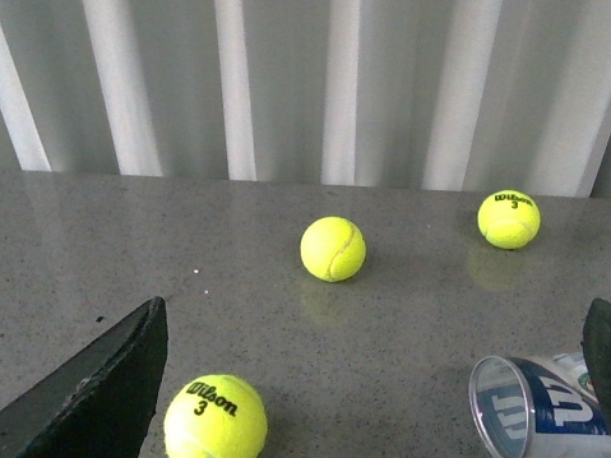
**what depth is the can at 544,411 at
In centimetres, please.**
Approximately 31.6 cm.

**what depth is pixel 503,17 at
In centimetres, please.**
Approximately 57.7 cm.

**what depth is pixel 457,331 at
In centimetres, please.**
Approximately 48.1 cm.

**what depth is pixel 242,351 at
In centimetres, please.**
Approximately 45.3 cm.

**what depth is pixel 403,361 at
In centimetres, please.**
Approximately 44.7 cm.

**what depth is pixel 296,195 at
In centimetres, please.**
Approximately 69.8 cm.

